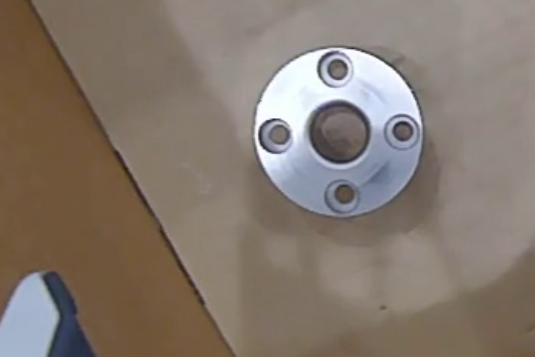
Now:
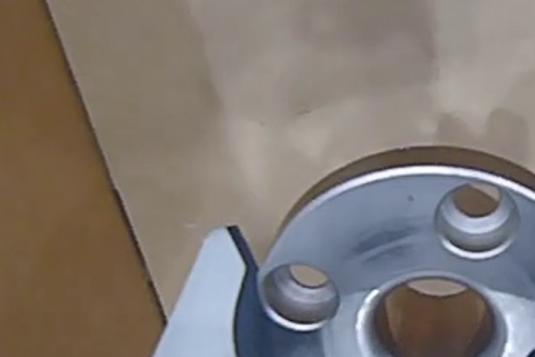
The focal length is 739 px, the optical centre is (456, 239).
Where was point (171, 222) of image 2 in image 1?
[164, 163]
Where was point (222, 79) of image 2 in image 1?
[185, 26]
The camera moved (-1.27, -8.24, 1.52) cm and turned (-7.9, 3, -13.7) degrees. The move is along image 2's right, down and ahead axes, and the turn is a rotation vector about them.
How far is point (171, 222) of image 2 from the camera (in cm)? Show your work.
Same point in image 1: (164, 163)
Lens distortion: small
With the camera's turn undone = (164, 163) rotated by (7.9, -3, 13.7) degrees = (149, -20)
Parallax in y = -20 - 222 = -242 px
Pixels from centre = -20 - 239 = -259 px
Depth = (focal length * move down - pixels from centre * move ahead) / parallax = (739 * (-8.24) - (-259) * 1.52) / (-242) = (-6089.36 - (-393.68)) / (-242) = -5695.68 / (-242) = 23.5 cm
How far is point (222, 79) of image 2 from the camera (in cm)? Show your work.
Same point in image 1: (185, 26)
Lens distortion: small
With the camera's turn undone = (185, 26) rotated by (7.9, -3, 13.7) degrees = (199, -164)
Parallax in y = -164 - 79 = -243 px
Pixels from centre = -164 - 239 = -403 px
Depth = (focal length * move down - pixels from centre * move ahead) / parallax = (739 * (-8.24) - (-403) * 1.52) / (-243) = (-6089.36 - (-612.56)) / (-243) = -5476.8 / (-243) = 22.5 cm
